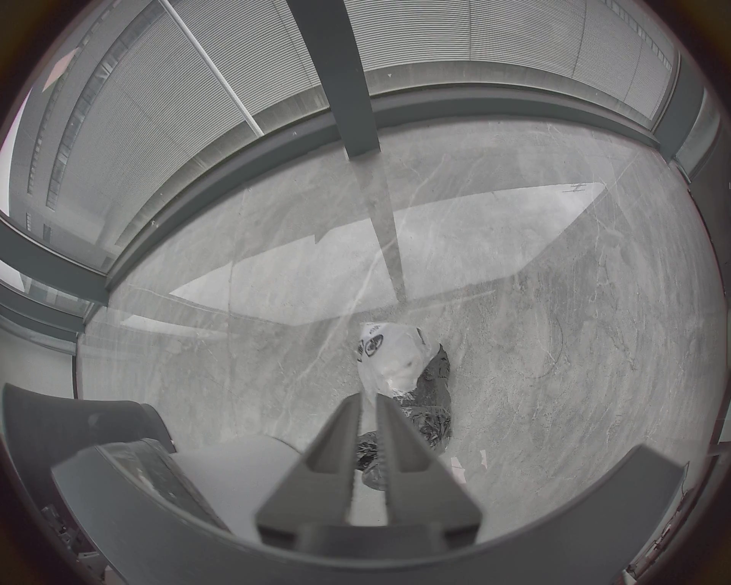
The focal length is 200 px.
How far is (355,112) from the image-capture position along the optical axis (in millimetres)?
251

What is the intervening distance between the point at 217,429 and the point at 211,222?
453 mm

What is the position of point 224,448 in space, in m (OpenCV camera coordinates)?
(-0.242, 0.265, 0.234)

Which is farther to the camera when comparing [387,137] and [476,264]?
[387,137]

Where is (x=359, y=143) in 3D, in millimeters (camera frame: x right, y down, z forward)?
(-12, -275, 307)

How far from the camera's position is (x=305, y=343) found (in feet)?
0.830

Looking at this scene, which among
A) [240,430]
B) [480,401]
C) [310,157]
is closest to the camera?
[480,401]

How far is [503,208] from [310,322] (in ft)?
1.051

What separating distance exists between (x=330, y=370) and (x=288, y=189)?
1.112 ft

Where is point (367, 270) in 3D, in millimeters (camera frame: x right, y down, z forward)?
(3, -31, 260)

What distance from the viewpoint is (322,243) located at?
11.40 inches

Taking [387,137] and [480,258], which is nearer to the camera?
[480,258]

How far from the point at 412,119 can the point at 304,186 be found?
27.2 cm

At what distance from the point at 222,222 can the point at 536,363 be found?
0.625m

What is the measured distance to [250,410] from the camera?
24.4cm

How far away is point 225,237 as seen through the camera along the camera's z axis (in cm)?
35.9

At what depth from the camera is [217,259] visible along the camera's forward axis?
13.65 inches

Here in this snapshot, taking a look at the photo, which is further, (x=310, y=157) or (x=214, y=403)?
(x=310, y=157)

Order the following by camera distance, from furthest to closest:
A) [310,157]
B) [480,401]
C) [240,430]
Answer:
[310,157] > [240,430] > [480,401]

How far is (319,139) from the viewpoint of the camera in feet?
1.156

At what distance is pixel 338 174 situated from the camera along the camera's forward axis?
326mm

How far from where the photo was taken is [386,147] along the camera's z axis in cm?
31.9

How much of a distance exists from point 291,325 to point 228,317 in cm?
13.7
